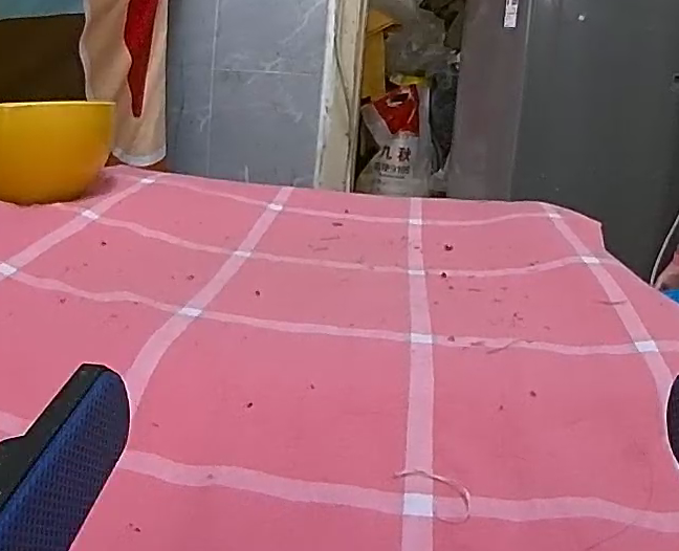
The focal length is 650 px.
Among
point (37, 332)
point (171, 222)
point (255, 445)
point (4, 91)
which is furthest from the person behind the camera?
point (4, 91)

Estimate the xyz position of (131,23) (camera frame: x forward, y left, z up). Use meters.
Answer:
(0.638, 0.232, 0.267)

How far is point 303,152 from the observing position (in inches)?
35.93

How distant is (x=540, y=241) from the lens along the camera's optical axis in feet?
1.354

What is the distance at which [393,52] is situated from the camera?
1.832 meters

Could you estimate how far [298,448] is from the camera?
215mm

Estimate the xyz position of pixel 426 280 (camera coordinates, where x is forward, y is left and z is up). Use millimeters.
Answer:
(369, -50, -3)

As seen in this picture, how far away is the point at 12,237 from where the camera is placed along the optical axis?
1.103 feet

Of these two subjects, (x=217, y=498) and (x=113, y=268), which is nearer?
(x=217, y=498)

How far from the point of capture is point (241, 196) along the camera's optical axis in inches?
19.69

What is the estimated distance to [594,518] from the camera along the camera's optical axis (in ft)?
0.620

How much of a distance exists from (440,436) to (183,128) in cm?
76.8

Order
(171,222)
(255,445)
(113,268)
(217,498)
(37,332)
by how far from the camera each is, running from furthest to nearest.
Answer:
(171,222), (113,268), (37,332), (255,445), (217,498)

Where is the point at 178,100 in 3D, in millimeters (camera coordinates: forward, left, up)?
(880, 234, 246)

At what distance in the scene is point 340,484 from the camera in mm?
202

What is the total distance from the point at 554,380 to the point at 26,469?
0.217 m

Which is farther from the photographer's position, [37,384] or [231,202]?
[231,202]

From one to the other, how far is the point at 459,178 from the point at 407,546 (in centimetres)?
155.6

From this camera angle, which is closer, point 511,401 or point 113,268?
point 511,401

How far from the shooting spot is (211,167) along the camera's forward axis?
917mm

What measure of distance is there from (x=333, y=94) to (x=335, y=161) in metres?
0.098

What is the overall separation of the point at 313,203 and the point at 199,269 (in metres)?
0.170

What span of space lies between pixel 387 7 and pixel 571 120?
0.796 meters
